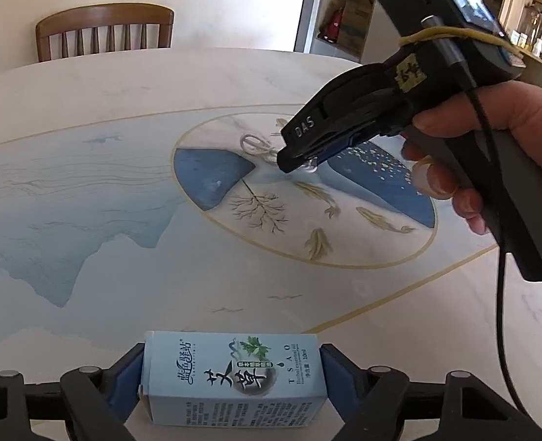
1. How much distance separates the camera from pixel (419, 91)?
15.2 centimetres
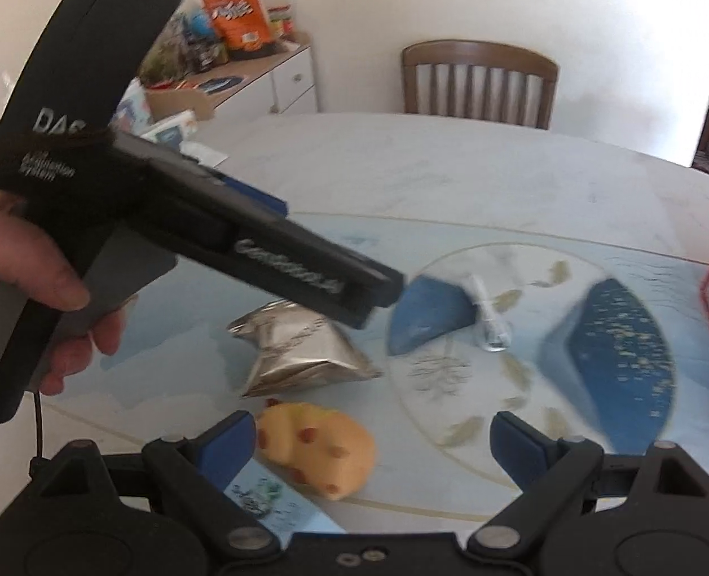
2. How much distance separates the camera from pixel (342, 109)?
129.0 centimetres
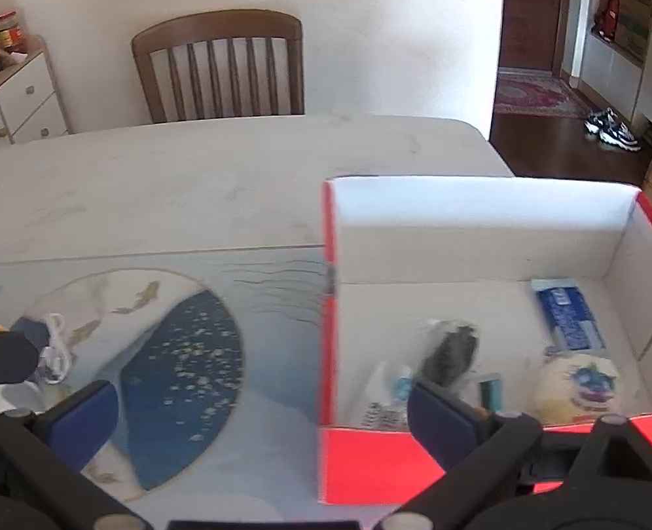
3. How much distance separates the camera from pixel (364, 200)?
36.9 centimetres
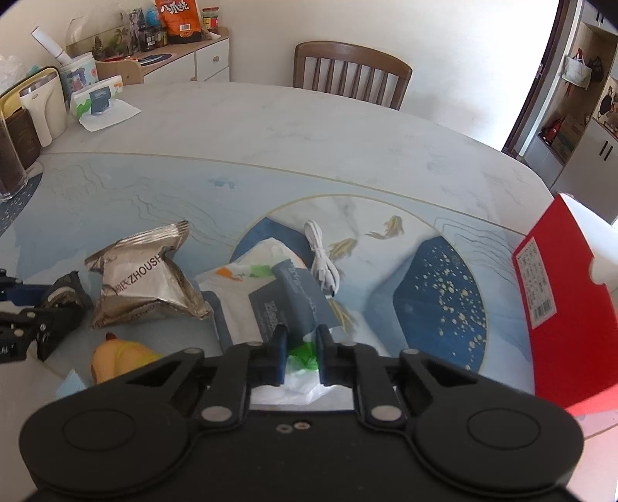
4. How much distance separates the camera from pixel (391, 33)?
78.3 centimetres
